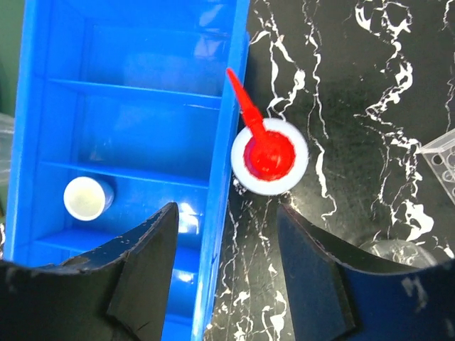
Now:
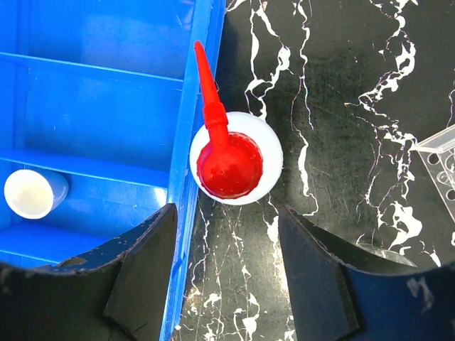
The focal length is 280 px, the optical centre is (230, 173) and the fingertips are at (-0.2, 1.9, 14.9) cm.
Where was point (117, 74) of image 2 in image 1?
[160, 95]
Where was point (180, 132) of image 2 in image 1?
[219, 138]
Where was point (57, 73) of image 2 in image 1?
[108, 97]
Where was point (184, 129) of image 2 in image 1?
[222, 135]
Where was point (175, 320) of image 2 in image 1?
[207, 319]
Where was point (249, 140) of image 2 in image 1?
[283, 135]
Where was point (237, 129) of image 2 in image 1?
[272, 128]
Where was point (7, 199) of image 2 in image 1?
[65, 204]
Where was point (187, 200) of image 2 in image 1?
[219, 203]
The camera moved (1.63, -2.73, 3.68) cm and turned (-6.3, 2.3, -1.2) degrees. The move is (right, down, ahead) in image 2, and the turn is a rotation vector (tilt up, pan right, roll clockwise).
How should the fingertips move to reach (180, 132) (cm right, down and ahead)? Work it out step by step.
Match in image 1: (219, 138)
Lens distortion: small
Without the rotation = (219, 138) rotated by (6.3, -2.3, 1.2) degrees = (208, 106)
Parallax in x = 208 - 180 = 28 px
Pixels from centre = 208 - 230 = -22 px
Depth = (focal length * move right - pixels from centre * move ahead) / parallax = (280 * 1.63 - (-22) * 3.68) / 28 = (456.4 - (-80.96)) / 28 = 537.36 / 28 = 19.2 cm
Right of the camera = (x - centre x) * depth / focal length = (180 - 230) * 19.2 / 280 = -3.4 cm
Down from the camera = (y - centre y) * depth / focal length = (132 - 173) * 19.2 / 280 = -2.8 cm
From the fingertips = (right, down, depth) - fingertips = (-3.4, -2.8, 19.2) - (-0.2, 1.9, 14.9) = (-3.2, -4.7, 4.3) cm
Would the fingertips close on that exact spot? no
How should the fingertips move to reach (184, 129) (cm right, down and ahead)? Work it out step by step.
Match in image 1: (222, 135)
Lens distortion: small
Without the rotation = (222, 135) rotated by (6.3, -2.3, 1.2) degrees = (212, 103)
Parallax in x = 212 - 184 = 28 px
Pixels from centre = 212 - 230 = -18 px
Depth = (focal length * move right - pixels from centre * move ahead) / parallax = (280 * 1.63 - (-18) * 3.68) / 28 = (456.4 - (-66.24)) / 28 = 522.64 / 28 = 18.7 cm
Right of the camera = (x - centre x) * depth / focal length = (184 - 230) * 18.7 / 280 = -3.1 cm
Down from the camera = (y - centre y) * depth / focal length = (129 - 173) * 18.7 / 280 = -2.9 cm
From the fingertips = (right, down, depth) - fingertips = (-3.1, -2.9, 18.7) - (-0.2, 1.9, 14.9) = (-2.9, -4.8, 3.8) cm
Would the fingertips close on that exact spot? no
